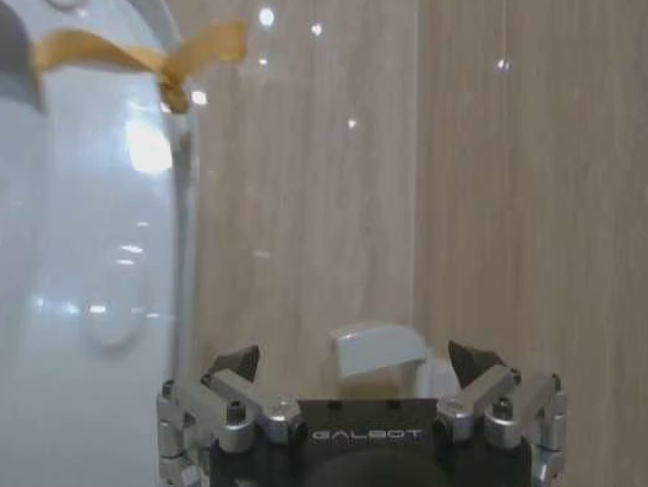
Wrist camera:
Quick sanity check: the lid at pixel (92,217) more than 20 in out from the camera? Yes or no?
No
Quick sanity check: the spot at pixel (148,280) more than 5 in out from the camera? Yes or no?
Yes
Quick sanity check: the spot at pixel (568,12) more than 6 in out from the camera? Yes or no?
Yes
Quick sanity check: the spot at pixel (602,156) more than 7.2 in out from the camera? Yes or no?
Yes
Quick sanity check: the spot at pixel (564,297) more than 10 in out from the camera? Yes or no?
Yes
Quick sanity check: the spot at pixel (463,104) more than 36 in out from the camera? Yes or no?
No
